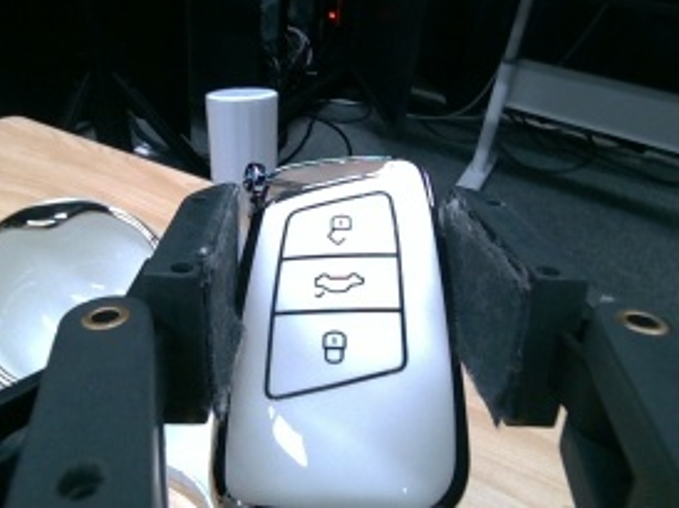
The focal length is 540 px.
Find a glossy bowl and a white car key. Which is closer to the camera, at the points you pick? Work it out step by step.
Glossy bowl: pixel (63, 254), depth ≈ 35.4 cm
White car key: pixel (343, 429), depth ≈ 7.6 cm
Comparison: 7.6 < 35.4
Closer to the camera: white car key
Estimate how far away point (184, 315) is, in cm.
7.4
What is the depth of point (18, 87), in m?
1.276
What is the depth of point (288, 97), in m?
1.844
